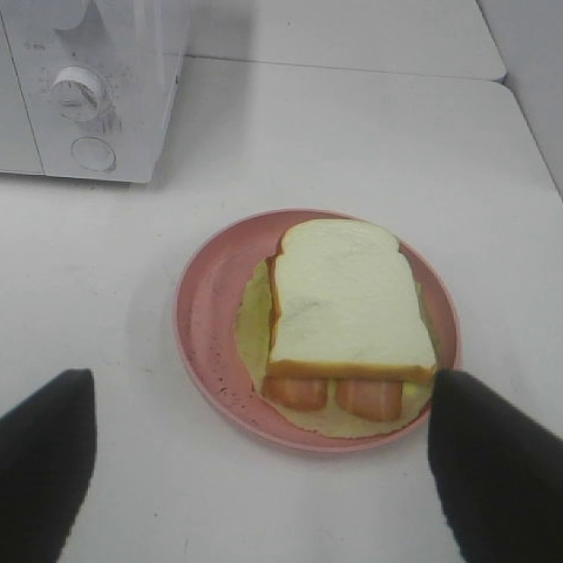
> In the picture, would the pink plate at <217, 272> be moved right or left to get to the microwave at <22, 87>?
left
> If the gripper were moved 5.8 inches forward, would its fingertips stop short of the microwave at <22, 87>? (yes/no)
yes
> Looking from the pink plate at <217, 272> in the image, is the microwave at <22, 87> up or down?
up
